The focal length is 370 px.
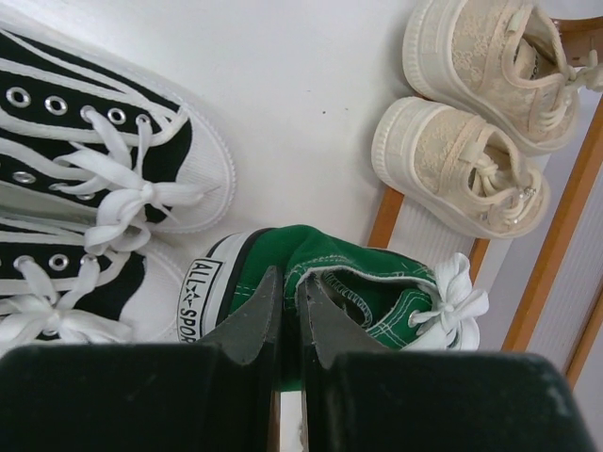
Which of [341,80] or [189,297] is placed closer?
[189,297]

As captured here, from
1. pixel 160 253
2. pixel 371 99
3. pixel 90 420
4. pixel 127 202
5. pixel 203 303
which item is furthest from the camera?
pixel 371 99

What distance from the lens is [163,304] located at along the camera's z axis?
0.25 metres

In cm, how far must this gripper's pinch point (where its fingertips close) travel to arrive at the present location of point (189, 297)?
4.2

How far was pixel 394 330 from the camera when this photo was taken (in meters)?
0.18

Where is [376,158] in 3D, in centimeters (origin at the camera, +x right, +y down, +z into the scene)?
(6.5, -6.1, 31.9)

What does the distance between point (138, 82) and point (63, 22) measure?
61 mm

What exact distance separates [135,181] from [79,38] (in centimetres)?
11.1

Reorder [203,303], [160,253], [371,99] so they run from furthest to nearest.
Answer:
[371,99], [160,253], [203,303]

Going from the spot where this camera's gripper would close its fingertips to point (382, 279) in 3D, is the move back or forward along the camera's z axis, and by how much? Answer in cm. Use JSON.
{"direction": "forward", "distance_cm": 2.6}

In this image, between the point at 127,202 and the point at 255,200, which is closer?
the point at 127,202

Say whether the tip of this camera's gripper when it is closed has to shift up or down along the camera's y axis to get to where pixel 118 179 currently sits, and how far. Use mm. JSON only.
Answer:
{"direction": "up", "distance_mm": 46}

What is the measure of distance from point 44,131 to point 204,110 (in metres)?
0.12

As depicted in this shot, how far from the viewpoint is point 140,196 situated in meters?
0.20

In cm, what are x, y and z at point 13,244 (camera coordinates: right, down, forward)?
(-14.2, 0.8, 18.0)

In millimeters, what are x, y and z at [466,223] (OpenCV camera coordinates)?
(168, -5, 374)

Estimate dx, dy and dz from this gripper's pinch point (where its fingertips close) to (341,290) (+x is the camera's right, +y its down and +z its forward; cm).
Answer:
(2.3, 0.9, 2.5)

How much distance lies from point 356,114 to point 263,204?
0.12 meters

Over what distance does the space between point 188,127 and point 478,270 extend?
0.38 meters

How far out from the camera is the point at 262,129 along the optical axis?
0.981 ft

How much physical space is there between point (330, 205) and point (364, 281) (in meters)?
0.18

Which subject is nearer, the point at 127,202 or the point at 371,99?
the point at 127,202

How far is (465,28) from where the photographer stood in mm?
272

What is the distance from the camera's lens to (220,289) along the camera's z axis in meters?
0.15

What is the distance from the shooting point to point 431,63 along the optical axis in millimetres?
293

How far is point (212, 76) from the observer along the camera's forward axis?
0.27 m

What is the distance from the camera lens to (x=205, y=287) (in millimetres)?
148
